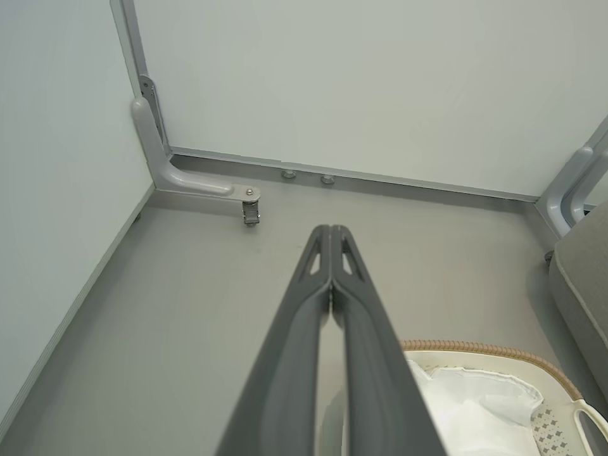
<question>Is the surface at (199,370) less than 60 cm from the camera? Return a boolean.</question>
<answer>true</answer>
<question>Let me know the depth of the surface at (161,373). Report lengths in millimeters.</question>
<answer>455 mm, roughly.</answer>
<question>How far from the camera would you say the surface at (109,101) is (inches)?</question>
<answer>The depth is 16.8 in.</answer>
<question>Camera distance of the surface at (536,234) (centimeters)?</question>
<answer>Roughly 71.8 cm.</answer>
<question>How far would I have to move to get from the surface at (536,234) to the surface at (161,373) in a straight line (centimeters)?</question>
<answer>Straight line: 83.6 cm.</answer>
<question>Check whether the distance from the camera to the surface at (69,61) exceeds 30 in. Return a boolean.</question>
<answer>false</answer>
